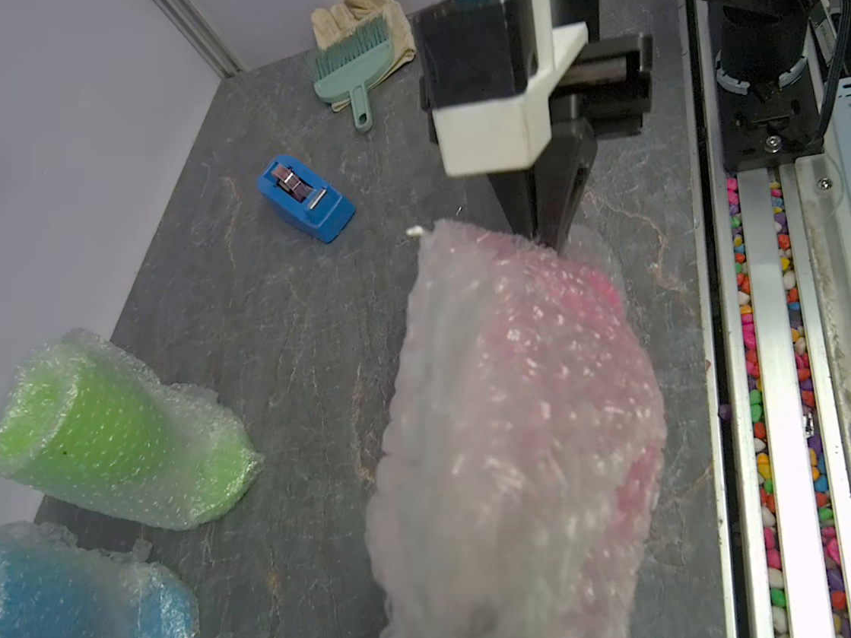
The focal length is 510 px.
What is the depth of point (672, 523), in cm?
33.5
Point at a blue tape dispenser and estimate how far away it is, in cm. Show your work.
Position in the image: (300, 194)
Endpoints: (266, 169), (341, 230)
Size in the image = √((341 − 266)² + (230 − 169)²) = 97 px
True size ≈ 11.2 cm
Distance from the camera = focal length × true size ÷ size in the image = 510 × 11.2 ÷ 97 = 58.9 cm
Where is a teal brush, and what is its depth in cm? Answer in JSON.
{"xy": [355, 61], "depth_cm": 68.9}
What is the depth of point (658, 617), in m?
0.316
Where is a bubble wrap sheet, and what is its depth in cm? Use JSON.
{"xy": [132, 447], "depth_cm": 38.7}
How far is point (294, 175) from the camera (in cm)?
57.7
